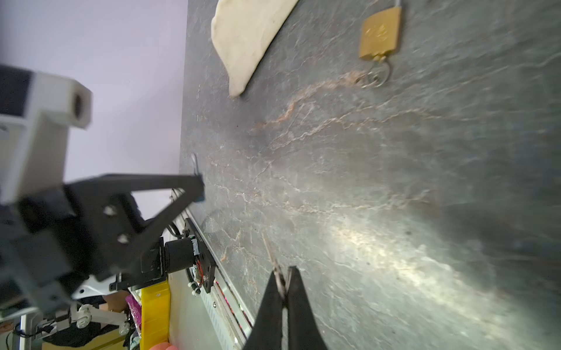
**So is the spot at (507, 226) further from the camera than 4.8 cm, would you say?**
yep

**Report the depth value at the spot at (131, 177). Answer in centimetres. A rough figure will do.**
15 cm

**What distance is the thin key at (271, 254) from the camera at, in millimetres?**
233 mm

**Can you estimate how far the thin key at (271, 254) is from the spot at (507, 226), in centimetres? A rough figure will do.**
20 cm

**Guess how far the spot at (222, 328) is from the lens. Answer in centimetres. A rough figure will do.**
36 cm

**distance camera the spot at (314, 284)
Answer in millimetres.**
188 mm

